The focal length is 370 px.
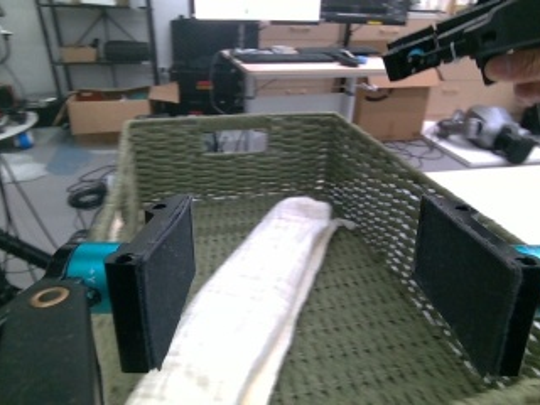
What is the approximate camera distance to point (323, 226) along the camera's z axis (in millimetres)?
400

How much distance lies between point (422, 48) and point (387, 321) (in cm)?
22.7

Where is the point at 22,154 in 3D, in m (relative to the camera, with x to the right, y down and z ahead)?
(-1.580, -0.308, 2.312)

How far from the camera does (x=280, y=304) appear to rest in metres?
0.31

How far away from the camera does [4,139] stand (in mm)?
2341

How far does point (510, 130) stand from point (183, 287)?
9.242 feet

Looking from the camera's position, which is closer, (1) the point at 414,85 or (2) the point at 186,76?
(1) the point at 414,85

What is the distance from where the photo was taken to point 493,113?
8.133 feet

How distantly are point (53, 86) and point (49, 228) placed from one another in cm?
164.3

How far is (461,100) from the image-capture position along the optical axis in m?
2.90

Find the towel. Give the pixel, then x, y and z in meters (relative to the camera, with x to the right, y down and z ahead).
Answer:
[267, 279], at (-0.002, 0.069, 0.330)

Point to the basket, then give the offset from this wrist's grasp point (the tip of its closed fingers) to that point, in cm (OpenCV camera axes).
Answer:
(383, 178), offset (10.3, -3.1, 25.1)

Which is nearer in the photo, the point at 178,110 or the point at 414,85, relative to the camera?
the point at 414,85

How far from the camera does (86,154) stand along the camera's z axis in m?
2.36

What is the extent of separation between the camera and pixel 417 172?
0.32m

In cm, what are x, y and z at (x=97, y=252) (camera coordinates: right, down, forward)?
(-3.8, 1.1, 7.9)

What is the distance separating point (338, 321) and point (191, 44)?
2.75m

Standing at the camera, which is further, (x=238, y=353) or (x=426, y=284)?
(x=238, y=353)

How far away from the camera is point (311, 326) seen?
30.7cm
